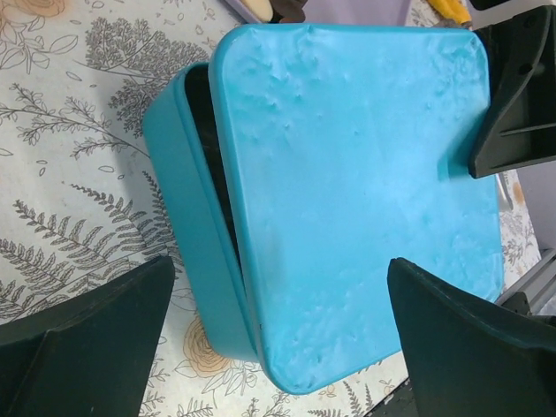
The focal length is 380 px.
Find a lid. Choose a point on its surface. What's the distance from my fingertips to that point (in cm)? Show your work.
Where the fingertips would meet: pixel (280, 264), depth: about 14.9 cm
Lid: pixel (351, 103), depth: about 20.0 cm
Forward = object depth - fingertip depth = 20.0 - 14.9 = 5.1 cm
Right of the fingertips: about 3.6 cm
Down from the fingertips: about -7.8 cm
Straight-line distance = sqrt(forward^2 + right^2 + down^2) = sqrt(5.1^2 + 3.6^2 + (-7.8)^2) = 10.0 cm
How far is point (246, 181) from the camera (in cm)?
17.3
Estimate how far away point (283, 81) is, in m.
0.18
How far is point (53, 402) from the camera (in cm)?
7.2
